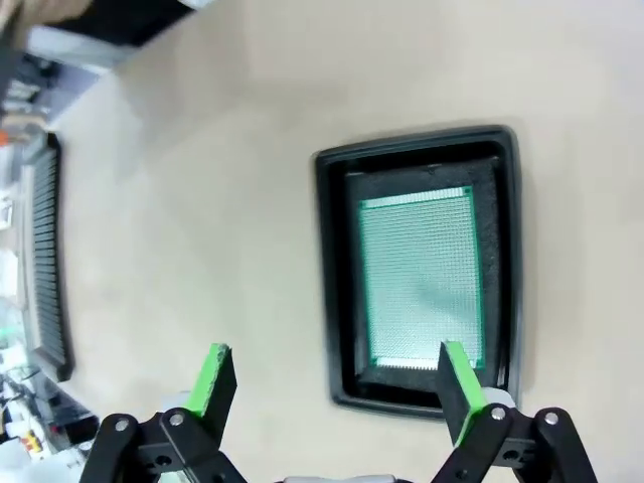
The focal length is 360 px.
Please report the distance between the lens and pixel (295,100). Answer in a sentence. Looking through the camera, pixel (295,100) is about 29.5 cm away.
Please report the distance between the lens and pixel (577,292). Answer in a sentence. Looking through the camera, pixel (577,292) is about 19.5 cm away.
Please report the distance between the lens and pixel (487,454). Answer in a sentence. Looking through the camera, pixel (487,454) is about 8.0 cm away.
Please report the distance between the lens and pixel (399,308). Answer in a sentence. Looking through the camera, pixel (399,308) is about 24.7 cm away.
